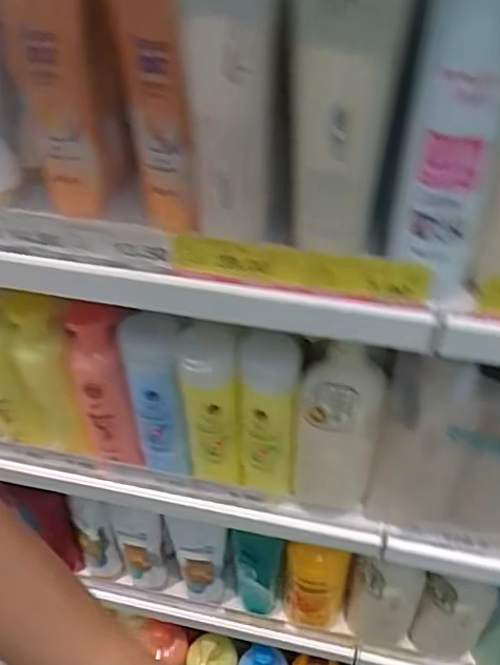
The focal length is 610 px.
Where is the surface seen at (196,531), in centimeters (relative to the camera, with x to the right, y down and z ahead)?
(-7.1, 26.3, 77.6)

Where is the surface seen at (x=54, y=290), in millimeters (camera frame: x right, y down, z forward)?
(-165, -33, 528)

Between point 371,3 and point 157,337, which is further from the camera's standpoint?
point 157,337

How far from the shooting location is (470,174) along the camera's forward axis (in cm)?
40.3

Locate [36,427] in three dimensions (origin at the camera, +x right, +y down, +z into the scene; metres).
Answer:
(-0.244, 0.110, 0.694)

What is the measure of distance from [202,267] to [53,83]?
0.188 meters

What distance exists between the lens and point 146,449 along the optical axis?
2.199ft

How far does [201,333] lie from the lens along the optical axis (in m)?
0.579

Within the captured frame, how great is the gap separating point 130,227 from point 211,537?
454mm

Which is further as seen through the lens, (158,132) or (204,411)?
(204,411)

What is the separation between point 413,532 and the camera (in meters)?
0.632

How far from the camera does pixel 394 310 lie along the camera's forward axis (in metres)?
0.462

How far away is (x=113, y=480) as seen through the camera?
0.708m

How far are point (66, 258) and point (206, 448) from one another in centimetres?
24.2

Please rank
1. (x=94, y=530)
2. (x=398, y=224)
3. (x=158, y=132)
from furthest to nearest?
(x=94, y=530), (x=158, y=132), (x=398, y=224)

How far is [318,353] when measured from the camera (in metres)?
0.567

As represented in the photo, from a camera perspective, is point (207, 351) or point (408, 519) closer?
point (207, 351)

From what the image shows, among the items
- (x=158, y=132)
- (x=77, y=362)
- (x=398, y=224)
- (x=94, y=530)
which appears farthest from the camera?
(x=94, y=530)

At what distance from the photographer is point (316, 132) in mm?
414

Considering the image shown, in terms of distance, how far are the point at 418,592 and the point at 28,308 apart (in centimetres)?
55.5

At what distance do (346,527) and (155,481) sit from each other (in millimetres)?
225

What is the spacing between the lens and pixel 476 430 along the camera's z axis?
1.706ft

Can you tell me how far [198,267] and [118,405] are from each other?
22.5 cm
